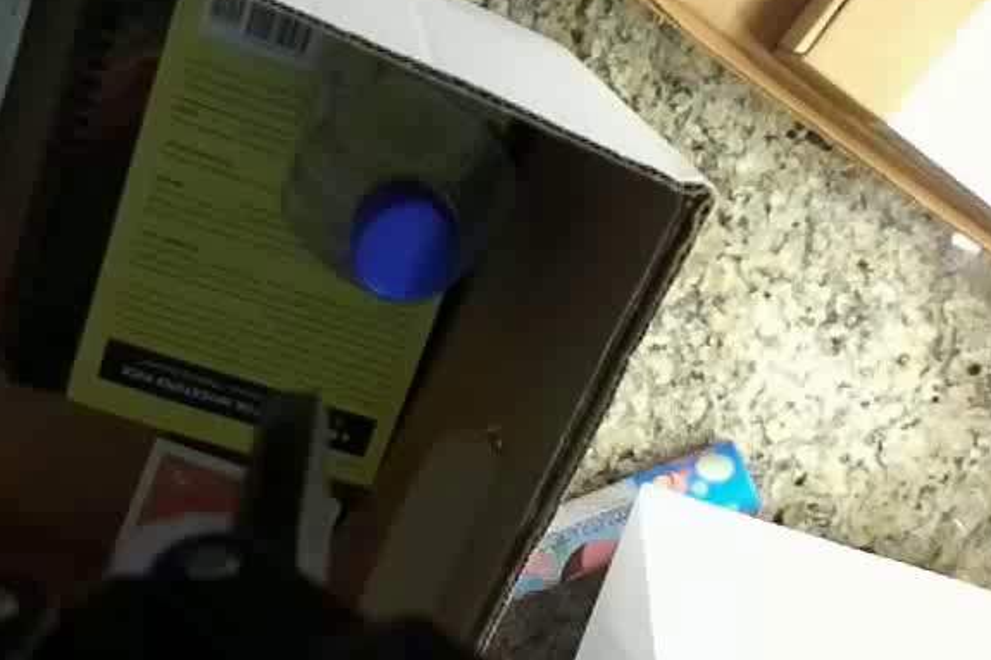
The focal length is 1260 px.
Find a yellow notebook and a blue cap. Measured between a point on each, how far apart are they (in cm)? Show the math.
Yellow notebook: pixel (192, 252), depth: about 52.4 cm
Blue cap: pixel (407, 242), depth: about 33.3 cm
Difference in the image plane: about 9.5 cm
Depth difference = 52.4 - 33.3 = 19.1 cm
Total distance = sqrt(difference in the image plane^2 + depth difference^2) = sqrt(9.5^2 + 19.1^2) = 21.3 cm
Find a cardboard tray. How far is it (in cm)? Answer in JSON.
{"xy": [848, 104], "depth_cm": 53.9}
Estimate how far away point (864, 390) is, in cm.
61.1
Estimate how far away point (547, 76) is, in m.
0.38
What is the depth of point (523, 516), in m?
0.34
